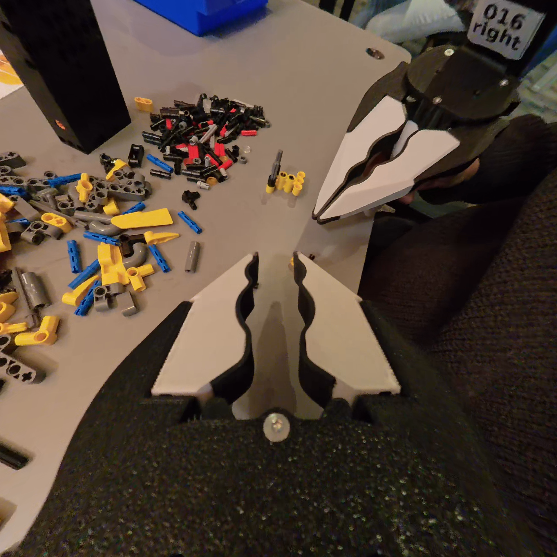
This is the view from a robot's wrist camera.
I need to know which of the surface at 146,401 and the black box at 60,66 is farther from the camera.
Comparing how far the surface at 146,401 and the black box at 60,66 are from the camera, the farther is the black box at 60,66.
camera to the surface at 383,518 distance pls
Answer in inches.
From the viewpoint of this photo, the surface at 383,518 is 1.6 in away.
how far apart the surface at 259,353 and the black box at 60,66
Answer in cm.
The distance of the surface at 259,353 from the black box at 60,66 is about 22.9 cm.
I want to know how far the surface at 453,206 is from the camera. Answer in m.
Along the camera's viewing axis, the surface at 453,206 is 0.366 m out.
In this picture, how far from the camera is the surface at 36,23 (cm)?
In this image, the depth of the surface at 36,23 is roughly 13.3 cm.
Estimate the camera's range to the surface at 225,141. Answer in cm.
From the viewpoint of this photo, the surface at 225,141 is 23.2 cm away.
